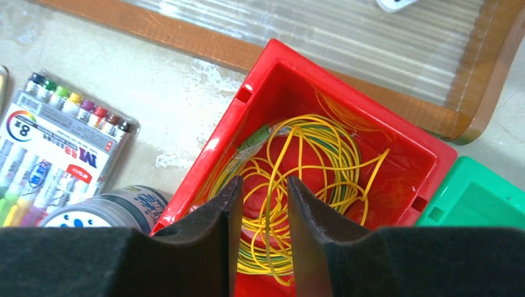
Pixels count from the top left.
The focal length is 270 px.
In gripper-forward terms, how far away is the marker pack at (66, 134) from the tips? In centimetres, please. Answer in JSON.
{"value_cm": 6.6}

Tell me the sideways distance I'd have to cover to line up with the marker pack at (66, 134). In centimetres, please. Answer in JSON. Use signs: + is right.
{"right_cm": -16.3}

